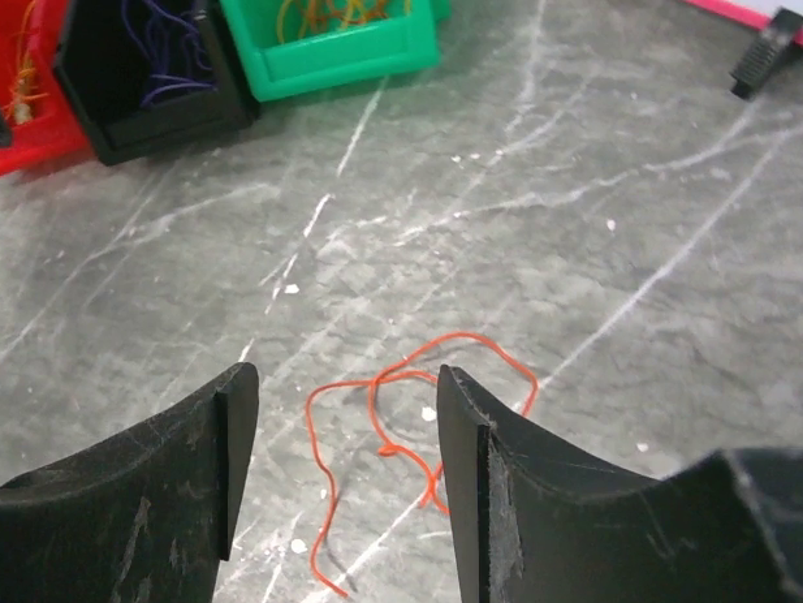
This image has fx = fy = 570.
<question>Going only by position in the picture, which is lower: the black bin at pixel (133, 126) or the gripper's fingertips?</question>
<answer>The gripper's fingertips</answer>
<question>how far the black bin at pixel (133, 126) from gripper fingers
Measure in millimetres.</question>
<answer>About 305 millimeters</answer>
